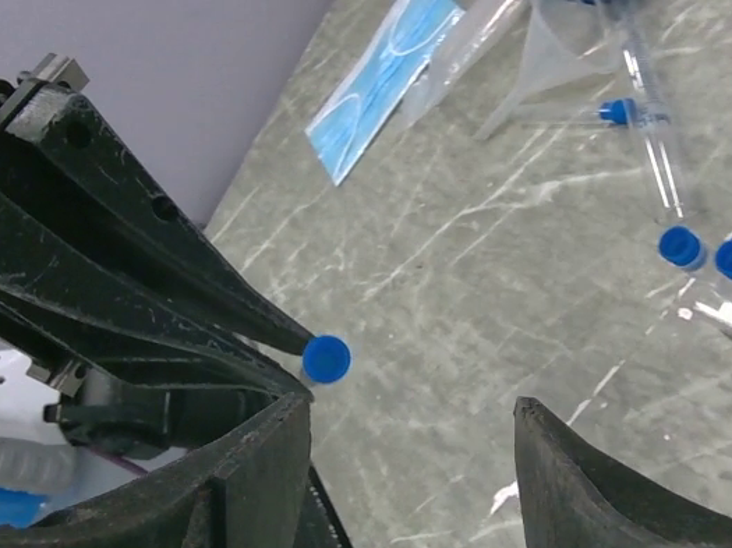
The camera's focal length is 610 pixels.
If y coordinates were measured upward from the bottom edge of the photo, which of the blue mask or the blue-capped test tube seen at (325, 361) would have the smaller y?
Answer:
the blue-capped test tube
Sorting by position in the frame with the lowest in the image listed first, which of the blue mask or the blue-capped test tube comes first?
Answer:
the blue-capped test tube
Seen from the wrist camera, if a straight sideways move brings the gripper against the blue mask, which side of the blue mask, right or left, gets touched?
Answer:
right
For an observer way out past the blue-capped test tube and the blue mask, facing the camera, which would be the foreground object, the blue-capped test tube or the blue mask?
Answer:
the blue mask
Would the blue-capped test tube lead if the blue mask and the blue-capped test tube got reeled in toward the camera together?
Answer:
yes
